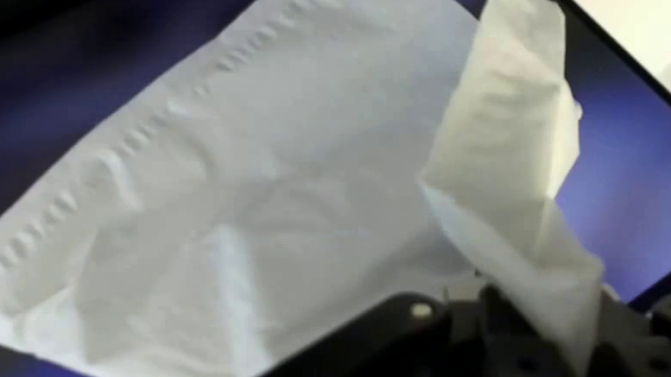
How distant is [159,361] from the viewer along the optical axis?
18.9 centimetres

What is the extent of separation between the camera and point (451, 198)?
14.6 cm

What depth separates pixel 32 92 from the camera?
245 millimetres

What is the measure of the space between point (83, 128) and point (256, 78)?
0.209ft

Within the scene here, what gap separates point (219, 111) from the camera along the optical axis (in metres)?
0.23

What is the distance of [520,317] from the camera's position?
0.12 m

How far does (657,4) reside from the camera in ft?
1.70

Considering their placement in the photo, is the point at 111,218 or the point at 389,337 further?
the point at 111,218

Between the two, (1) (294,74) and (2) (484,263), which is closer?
(2) (484,263)

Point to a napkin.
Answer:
[248, 212]

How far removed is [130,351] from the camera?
0.19 m

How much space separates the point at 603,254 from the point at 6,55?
0.754 feet

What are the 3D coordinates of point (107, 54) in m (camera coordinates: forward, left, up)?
(0.251, 0.086, 0.051)

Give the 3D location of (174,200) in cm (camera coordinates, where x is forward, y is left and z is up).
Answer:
(21.7, 5.3, -0.4)

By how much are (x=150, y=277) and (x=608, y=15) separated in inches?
17.20

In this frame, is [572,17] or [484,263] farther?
[572,17]

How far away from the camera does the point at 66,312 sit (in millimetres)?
201
